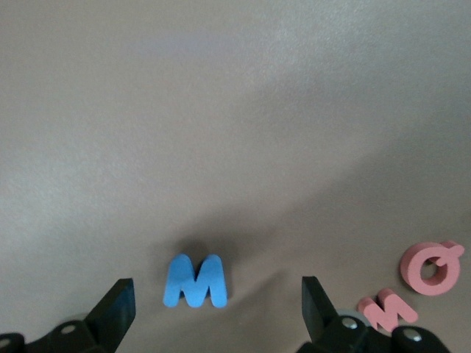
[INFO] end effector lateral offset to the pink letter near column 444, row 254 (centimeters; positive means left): -13.7
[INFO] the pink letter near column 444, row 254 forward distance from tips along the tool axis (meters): 0.008
